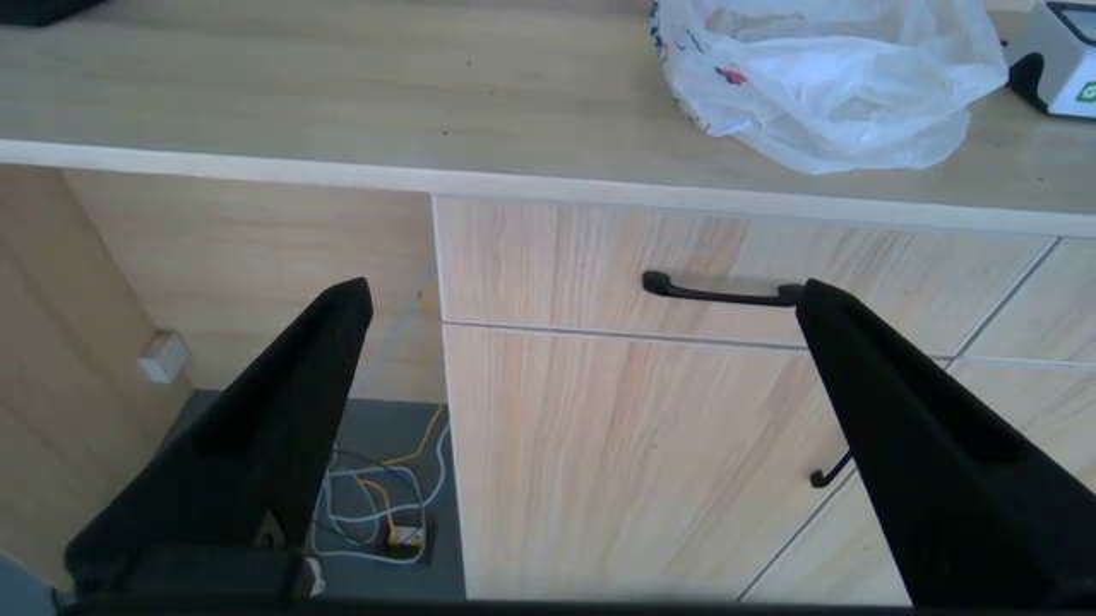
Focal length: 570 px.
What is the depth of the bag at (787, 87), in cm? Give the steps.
Physical size ≈ 21.0 cm
Opposite edges: (670, 87), (999, 87)
Size in the image = 999 - 670 = 329 px
Distance from the camera = focal length · physical size / size in the image = 570 · 21.0 / 329 = 36.4 cm
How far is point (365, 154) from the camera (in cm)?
37.6
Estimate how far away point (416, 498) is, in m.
1.161
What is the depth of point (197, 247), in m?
1.021
